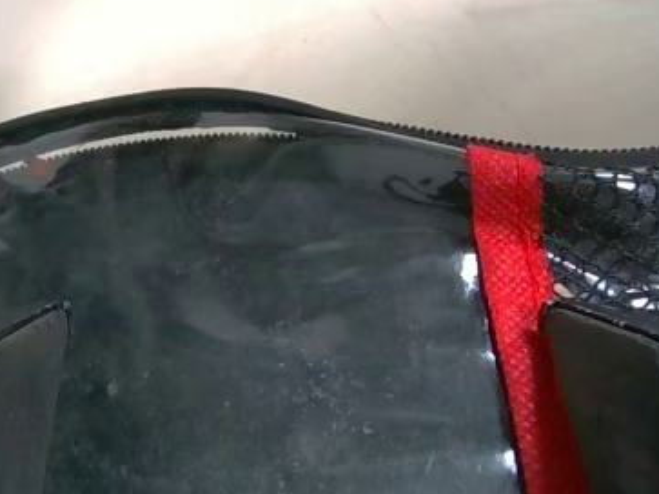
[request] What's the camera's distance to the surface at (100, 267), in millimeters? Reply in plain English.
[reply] The depth of the surface at (100, 267) is 123 millimeters.
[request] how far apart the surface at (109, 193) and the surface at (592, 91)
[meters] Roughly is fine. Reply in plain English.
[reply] The 3D distance between the surface at (109, 193) and the surface at (592, 91) comes to 0.11 meters.
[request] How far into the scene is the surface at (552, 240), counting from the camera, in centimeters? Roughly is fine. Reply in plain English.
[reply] The surface at (552, 240) has a depth from the camera of 12 centimeters.
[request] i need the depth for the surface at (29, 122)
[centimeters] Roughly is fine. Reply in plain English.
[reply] Relative to the camera, the surface at (29, 122) sits at a depth of 14 centimeters.
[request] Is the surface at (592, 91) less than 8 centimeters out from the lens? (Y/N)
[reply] N
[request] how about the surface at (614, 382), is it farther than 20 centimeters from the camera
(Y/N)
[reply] N
